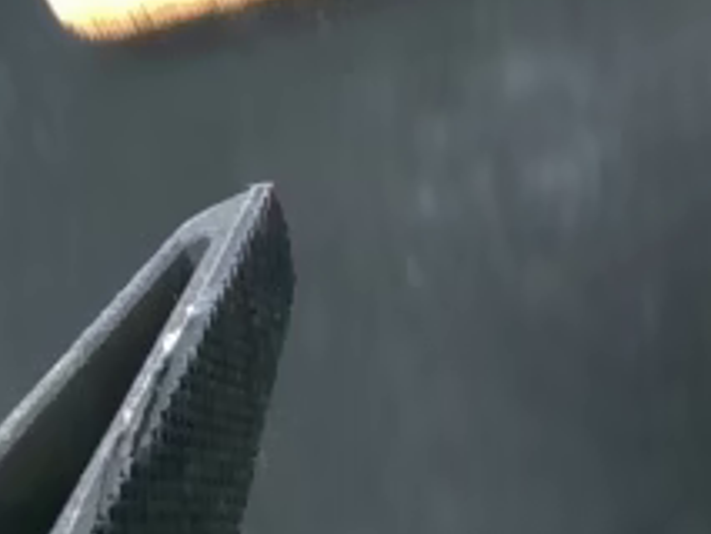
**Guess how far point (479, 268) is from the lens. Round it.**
40 centimetres

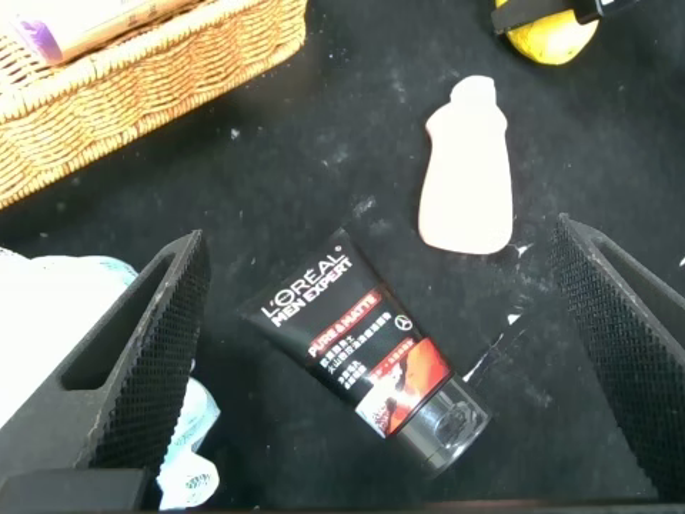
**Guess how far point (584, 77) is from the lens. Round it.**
35 centimetres

